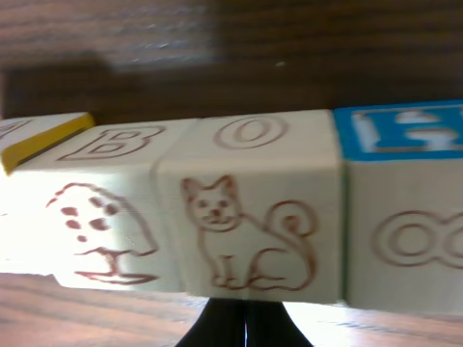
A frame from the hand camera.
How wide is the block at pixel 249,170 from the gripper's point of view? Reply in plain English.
About 1.1 inches across.
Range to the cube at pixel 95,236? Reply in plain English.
Its depth is about 2.3 inches.
